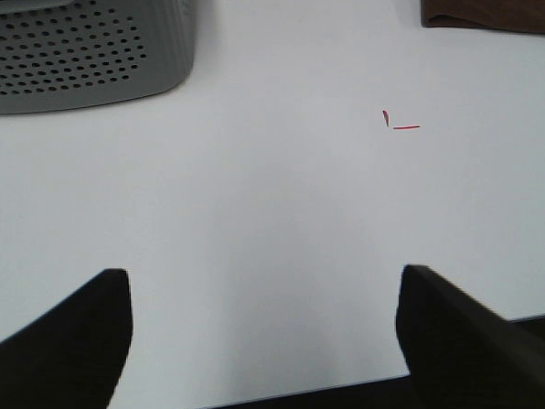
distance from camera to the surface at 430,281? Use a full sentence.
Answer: Judging by eye, the surface at 430,281 is 10.8 cm from the camera.
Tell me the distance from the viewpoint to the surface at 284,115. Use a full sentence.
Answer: Along the camera's viewing axis, the surface at 284,115 is 42.3 cm out.
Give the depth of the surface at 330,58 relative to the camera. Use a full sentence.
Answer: Looking through the camera, the surface at 330,58 is about 45.3 cm away.
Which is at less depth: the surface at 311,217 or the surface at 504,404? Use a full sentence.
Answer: In the depth comparison of the surface at 311,217 and the surface at 504,404, the closer one is the surface at 504,404.
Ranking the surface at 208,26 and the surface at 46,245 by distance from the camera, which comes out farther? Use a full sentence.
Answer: Between the surface at 208,26 and the surface at 46,245, the greater distance from the camera belongs to the surface at 208,26.
